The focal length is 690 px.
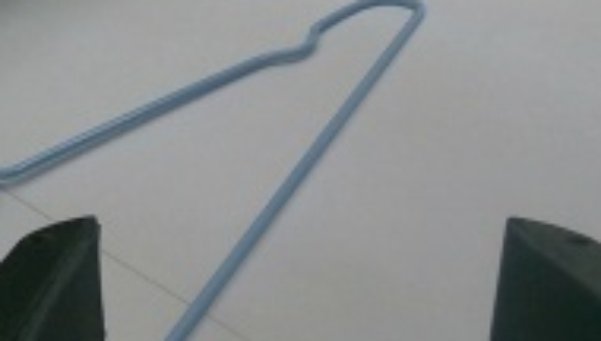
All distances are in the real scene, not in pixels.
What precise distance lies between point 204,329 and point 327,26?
7.24 inches

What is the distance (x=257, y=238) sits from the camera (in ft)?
0.787

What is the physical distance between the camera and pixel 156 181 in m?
0.263

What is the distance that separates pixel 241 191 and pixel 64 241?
169mm

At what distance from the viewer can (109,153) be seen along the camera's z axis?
0.901 feet

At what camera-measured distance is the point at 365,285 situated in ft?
0.736

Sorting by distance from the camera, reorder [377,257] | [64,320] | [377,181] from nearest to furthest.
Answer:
[64,320] < [377,257] < [377,181]

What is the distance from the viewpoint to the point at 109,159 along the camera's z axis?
272 mm

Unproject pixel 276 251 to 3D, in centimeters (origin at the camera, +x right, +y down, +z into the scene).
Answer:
(-0.9, 2.8, 23.6)

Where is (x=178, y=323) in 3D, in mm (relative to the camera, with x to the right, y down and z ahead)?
(-38, 48, 210)

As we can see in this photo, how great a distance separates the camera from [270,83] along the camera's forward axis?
30.9 cm

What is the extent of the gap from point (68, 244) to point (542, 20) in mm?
305

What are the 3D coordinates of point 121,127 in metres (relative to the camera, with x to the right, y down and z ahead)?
(-0.076, -0.018, 0.286)

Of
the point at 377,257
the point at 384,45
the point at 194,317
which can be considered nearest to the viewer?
the point at 194,317

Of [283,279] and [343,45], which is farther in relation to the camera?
[343,45]

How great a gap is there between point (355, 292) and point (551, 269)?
0.449ft

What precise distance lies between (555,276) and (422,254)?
147mm

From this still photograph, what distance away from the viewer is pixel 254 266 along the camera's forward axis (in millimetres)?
230

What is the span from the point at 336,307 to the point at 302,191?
56 mm

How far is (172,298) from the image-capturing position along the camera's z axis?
22.0 cm

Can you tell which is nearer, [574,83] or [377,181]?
[377,181]

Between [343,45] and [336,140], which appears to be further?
[343,45]

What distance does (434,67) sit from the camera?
31.7 centimetres
